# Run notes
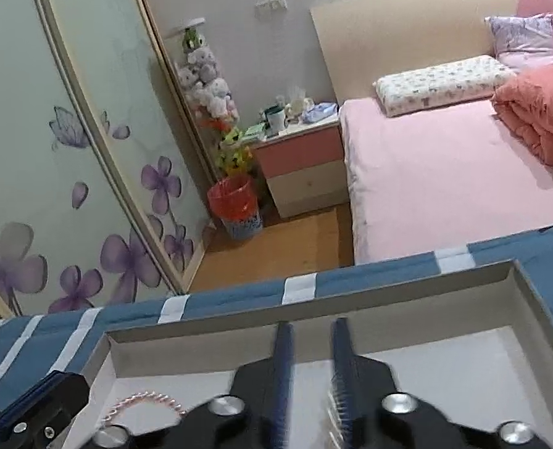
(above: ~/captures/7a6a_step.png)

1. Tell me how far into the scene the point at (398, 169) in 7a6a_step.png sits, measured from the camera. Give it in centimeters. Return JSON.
{"result_cm": 116}
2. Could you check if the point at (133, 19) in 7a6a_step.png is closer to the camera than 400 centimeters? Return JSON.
{"result": true}
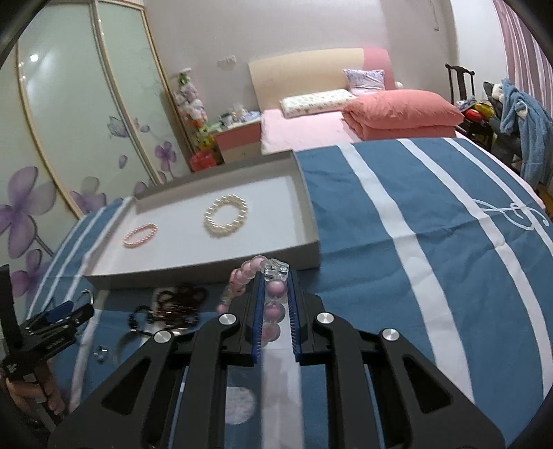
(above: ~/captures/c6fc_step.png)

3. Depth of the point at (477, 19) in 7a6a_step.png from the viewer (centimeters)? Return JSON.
{"result_cm": 163}
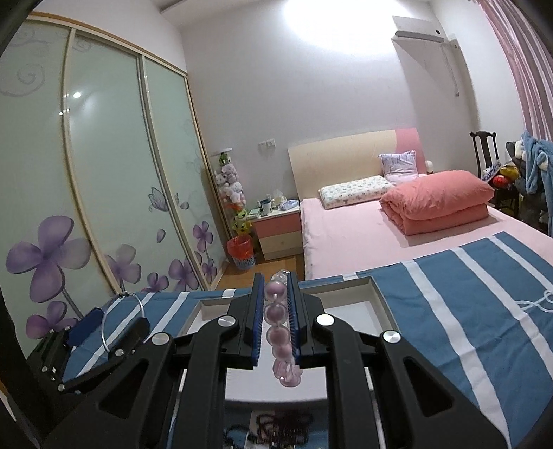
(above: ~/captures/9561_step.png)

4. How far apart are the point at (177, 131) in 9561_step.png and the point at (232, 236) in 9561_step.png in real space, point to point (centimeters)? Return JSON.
{"result_cm": 129}
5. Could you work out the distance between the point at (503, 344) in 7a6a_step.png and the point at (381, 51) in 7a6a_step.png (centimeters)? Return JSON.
{"result_cm": 197}
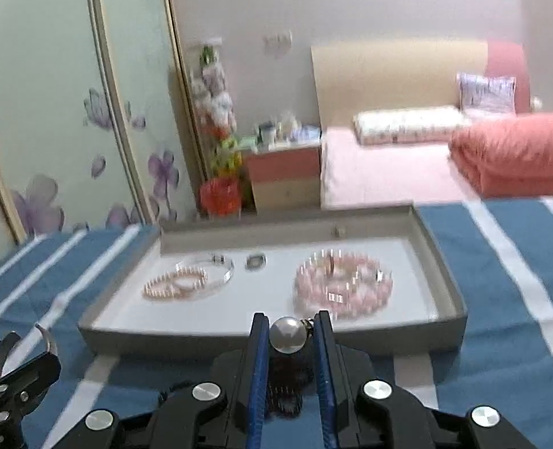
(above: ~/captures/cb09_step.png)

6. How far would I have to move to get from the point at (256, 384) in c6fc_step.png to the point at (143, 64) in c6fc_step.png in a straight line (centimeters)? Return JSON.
{"result_cm": 234}
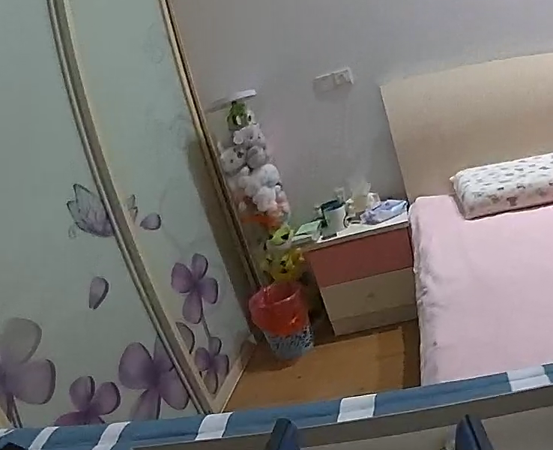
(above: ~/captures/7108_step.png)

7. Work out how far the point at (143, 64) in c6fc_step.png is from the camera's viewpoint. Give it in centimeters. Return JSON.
{"result_cm": 128}
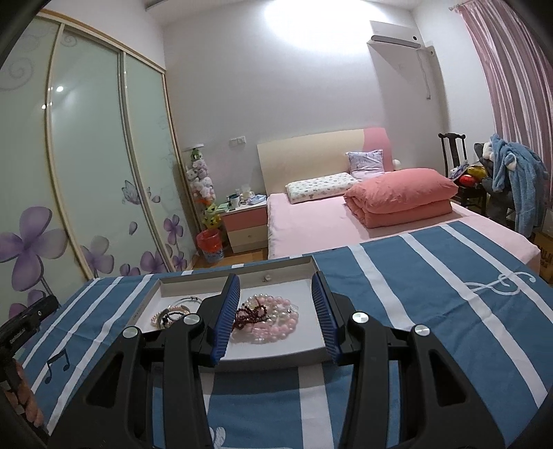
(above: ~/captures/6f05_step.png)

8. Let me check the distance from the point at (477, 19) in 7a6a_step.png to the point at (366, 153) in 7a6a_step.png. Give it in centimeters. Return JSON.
{"result_cm": 116}
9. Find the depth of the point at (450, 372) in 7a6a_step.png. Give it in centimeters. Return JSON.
{"result_cm": 20}
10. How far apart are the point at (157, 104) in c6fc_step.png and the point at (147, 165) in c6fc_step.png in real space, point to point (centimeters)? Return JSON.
{"result_cm": 70}
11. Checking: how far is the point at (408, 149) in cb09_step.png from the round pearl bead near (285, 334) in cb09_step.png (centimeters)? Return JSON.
{"result_cm": 175}
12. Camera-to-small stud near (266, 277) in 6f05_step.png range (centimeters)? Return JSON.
{"result_cm": 39}
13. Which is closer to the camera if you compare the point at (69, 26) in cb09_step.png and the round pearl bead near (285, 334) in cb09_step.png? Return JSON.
{"result": "round pearl bead near (285, 334) in cb09_step.png"}
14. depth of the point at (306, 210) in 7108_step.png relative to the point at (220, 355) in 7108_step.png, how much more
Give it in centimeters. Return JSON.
{"result_cm": 36}
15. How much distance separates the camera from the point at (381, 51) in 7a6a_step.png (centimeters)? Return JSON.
{"result_cm": 184}
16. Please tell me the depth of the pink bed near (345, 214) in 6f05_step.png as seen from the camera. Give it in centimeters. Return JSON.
{"result_cm": 144}
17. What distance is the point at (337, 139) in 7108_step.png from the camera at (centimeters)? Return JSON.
{"result_cm": 220}
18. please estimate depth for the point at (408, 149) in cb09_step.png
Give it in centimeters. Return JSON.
{"result_cm": 168}
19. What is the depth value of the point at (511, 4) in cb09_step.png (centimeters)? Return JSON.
{"result_cm": 168}
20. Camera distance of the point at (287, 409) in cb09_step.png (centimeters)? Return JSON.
{"result_cm": 22}
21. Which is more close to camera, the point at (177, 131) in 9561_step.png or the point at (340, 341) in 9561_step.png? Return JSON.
{"result": "point at (340, 341) in 9561_step.png"}
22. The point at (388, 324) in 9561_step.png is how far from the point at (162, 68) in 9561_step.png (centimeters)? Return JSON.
{"result_cm": 241}
